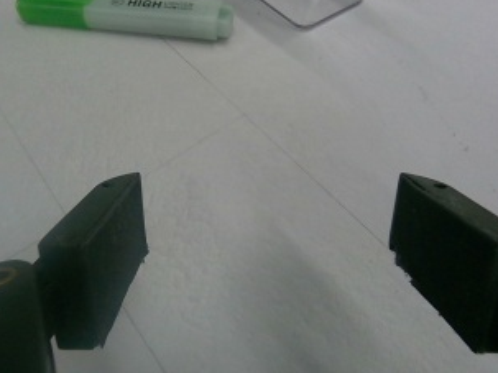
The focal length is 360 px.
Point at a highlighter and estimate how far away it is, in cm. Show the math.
Position in the image: (127, 12)
Opposite edges: (17, 1), (231, 21)
Size in the image = √((231 − 17)² + (21 − 1)²) = 215 px
Actual size ≈ 12.1 cm
Distance = focal length × actual size ÷ size in the image = 360 × 12.1 ÷ 215 = 20.3 cm
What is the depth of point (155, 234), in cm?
14.4
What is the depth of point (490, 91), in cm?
19.7
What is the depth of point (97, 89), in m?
0.18
